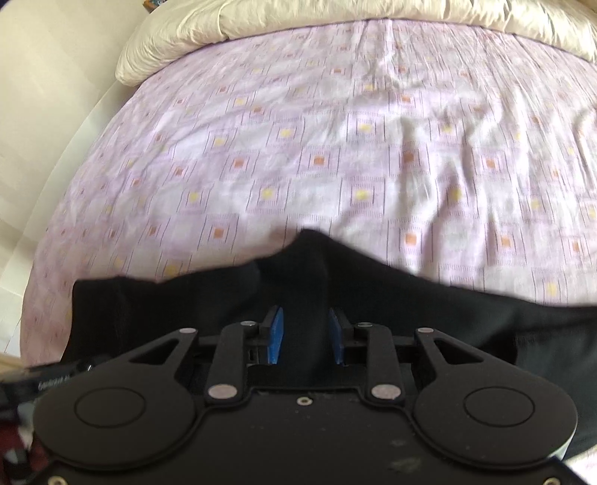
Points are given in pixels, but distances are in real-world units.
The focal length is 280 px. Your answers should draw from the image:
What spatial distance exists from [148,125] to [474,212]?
485mm

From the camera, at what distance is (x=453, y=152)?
0.231m

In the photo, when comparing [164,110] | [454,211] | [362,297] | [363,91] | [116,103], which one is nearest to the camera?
[362,297]

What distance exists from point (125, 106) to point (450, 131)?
0.668m

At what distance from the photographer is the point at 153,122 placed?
15.18 inches

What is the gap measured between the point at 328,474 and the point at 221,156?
1.036 feet

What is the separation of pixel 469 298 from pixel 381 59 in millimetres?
334

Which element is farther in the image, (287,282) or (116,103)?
(116,103)

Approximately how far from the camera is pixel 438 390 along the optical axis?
52mm

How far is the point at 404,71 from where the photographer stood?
0.295 metres

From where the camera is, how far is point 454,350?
0.239ft

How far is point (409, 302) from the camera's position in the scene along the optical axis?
0.171 metres

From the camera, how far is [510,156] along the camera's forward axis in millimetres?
214

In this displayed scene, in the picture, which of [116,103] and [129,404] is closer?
[129,404]

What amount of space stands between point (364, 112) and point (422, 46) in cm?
20.8

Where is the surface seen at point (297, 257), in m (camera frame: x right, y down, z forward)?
(-0.006, 0.010, 0.200)

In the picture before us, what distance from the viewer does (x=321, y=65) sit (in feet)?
1.107

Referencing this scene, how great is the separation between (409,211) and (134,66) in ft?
2.421

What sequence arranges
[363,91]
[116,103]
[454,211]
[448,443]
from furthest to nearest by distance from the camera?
[116,103], [363,91], [454,211], [448,443]

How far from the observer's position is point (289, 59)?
36.8cm

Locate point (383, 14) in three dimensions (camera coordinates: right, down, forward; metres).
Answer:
(0.140, -0.419, 0.361)

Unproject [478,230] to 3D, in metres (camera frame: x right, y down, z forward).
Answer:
(0.142, -0.012, 0.197)

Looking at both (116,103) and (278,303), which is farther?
(116,103)
